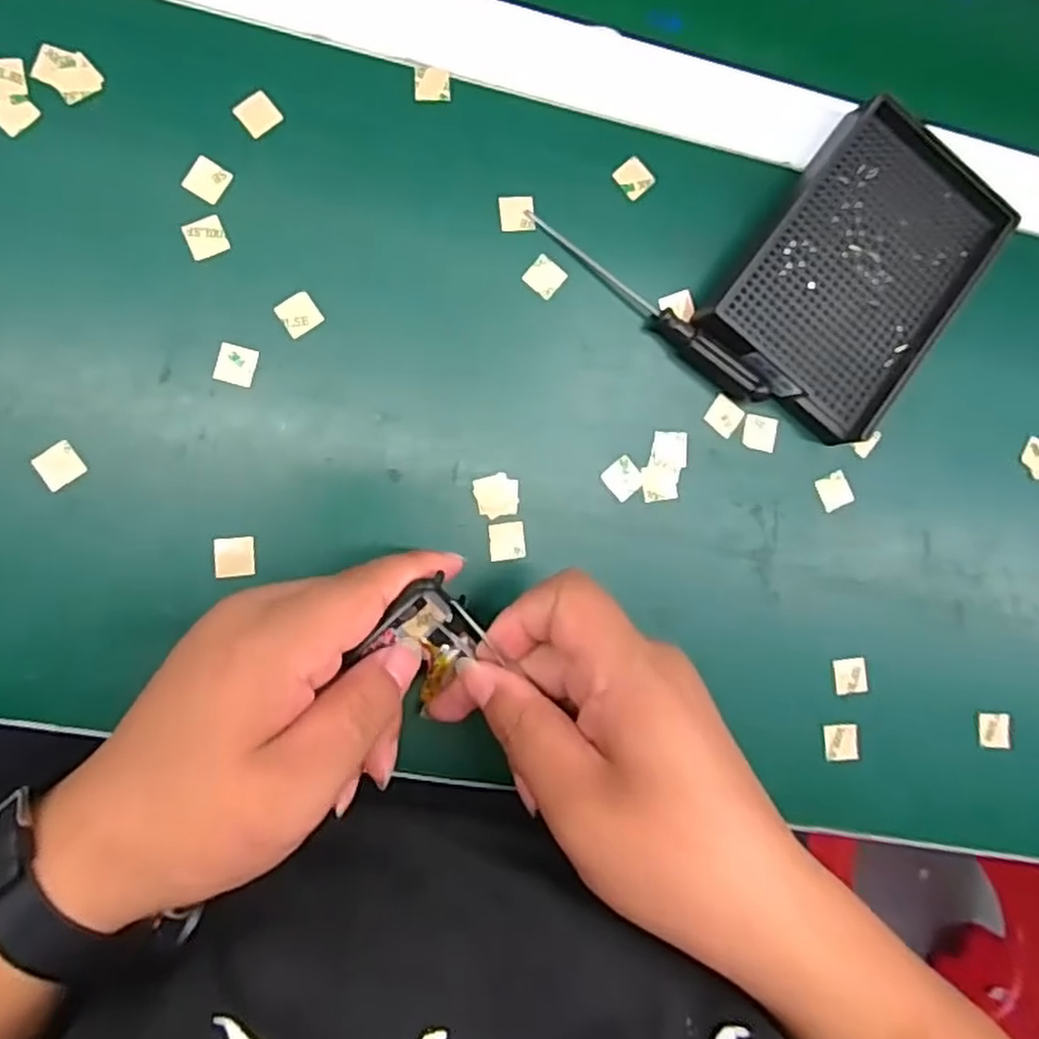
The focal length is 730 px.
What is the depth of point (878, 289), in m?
0.324
